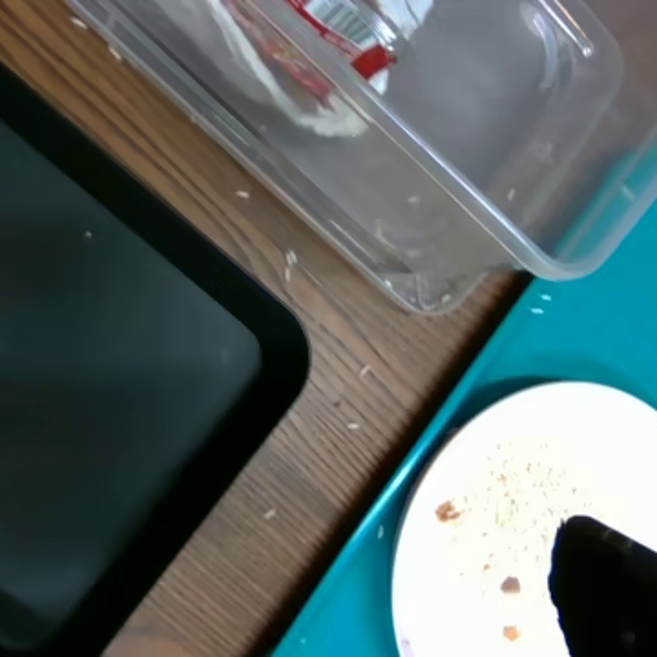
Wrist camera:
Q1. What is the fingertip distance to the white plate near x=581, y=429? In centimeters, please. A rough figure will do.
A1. Approximately 26 cm.

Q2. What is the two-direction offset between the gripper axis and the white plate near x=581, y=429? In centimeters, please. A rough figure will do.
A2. Right by 16 cm, down by 10 cm.

